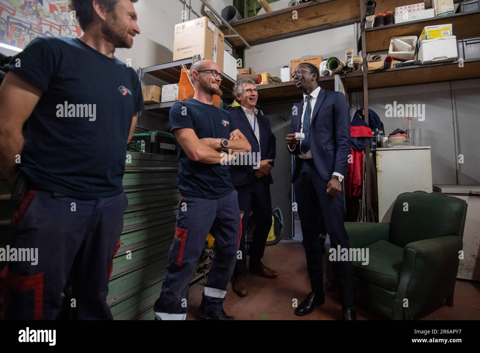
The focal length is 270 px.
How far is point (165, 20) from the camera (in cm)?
267.4
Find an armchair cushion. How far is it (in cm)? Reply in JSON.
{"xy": [381, 265], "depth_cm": 178.5}
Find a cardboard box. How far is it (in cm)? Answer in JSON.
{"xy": [198, 41], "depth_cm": 249.4}
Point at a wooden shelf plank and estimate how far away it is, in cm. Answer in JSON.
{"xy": [296, 94], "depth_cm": 346.3}
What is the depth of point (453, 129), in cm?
287.4
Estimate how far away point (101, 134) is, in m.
1.18
